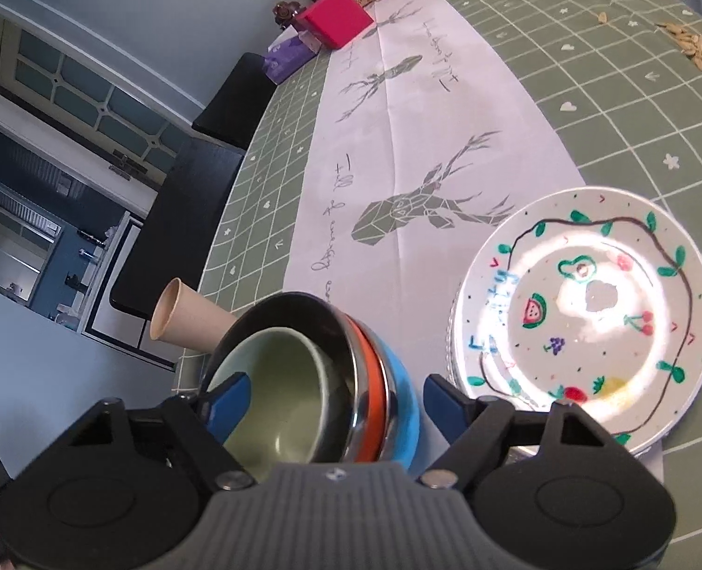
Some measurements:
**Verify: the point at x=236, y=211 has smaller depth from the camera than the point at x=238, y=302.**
No

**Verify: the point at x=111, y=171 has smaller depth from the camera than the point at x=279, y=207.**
No

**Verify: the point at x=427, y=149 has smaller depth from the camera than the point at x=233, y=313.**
Yes

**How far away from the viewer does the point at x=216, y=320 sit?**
353 mm, roughly.

